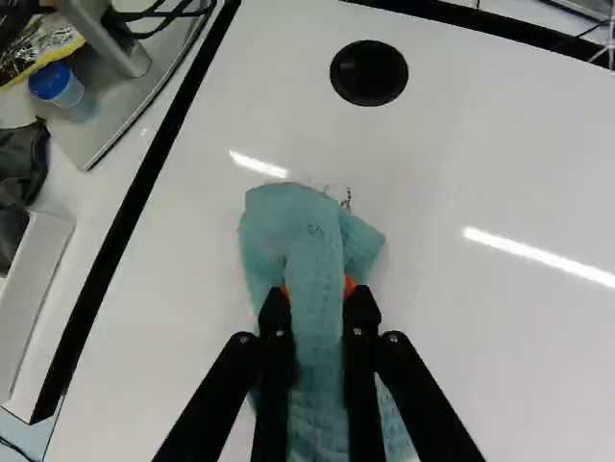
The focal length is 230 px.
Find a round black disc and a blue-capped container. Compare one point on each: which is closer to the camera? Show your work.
Round black disc: pixel (369, 72), depth ≈ 26.0 cm
Blue-capped container: pixel (59, 84), depth ≈ 29.0 cm
Compare the depths: 26.0 < 29.0
Closer to the camera: round black disc
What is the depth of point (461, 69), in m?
0.26
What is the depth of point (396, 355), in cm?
11.3
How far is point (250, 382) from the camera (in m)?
0.12
